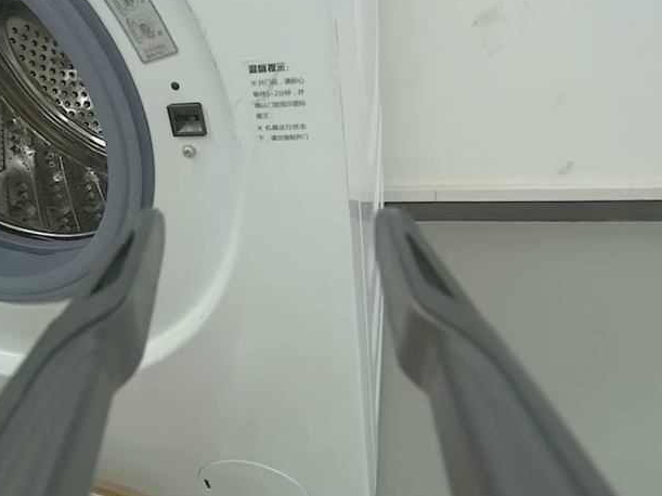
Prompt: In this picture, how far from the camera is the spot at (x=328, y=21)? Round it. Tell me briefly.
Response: It's roughly 26 centimetres from the lens.

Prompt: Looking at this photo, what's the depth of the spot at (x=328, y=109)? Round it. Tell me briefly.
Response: 29 centimetres, roughly.

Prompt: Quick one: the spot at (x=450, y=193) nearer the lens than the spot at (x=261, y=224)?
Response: no

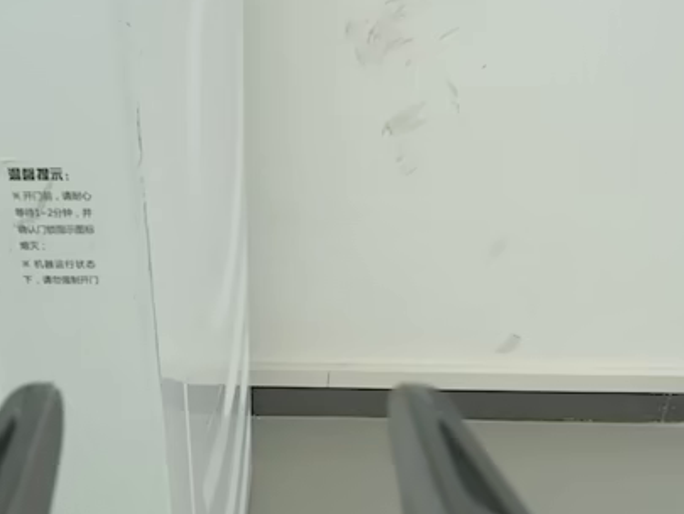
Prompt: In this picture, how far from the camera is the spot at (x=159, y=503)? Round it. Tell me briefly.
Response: It's roughly 36 centimetres from the lens.

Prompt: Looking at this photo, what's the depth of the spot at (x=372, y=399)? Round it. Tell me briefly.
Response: 107 centimetres, roughly.

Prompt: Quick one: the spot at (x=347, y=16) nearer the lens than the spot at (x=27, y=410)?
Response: no

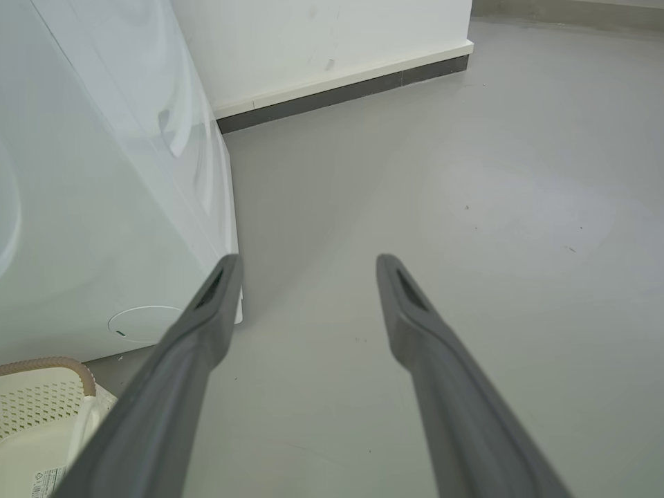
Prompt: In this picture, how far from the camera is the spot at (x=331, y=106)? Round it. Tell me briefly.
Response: It's roughly 94 centimetres from the lens.

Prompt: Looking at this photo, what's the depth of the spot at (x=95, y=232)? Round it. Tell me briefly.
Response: 32 centimetres, roughly.

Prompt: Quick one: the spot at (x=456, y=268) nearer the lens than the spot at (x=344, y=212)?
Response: yes

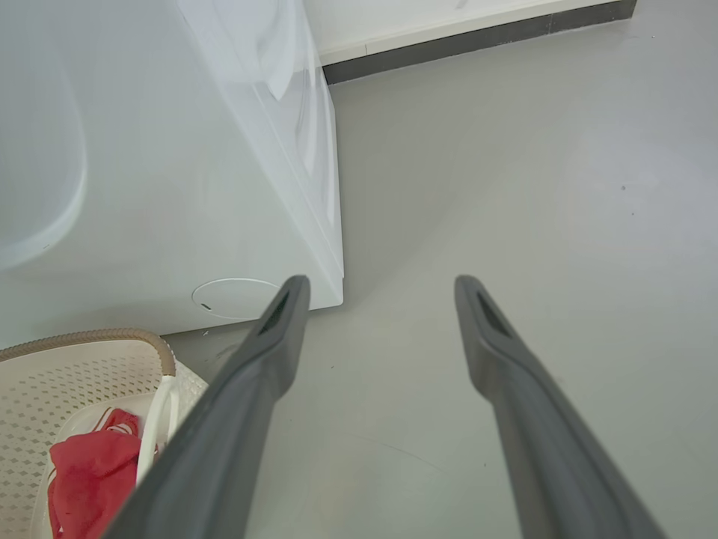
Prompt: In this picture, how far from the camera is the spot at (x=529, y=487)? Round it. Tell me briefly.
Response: It's roughly 6 centimetres from the lens.

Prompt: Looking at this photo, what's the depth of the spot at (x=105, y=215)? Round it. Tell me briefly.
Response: 32 centimetres, roughly.

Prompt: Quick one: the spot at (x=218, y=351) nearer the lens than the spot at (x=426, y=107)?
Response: yes

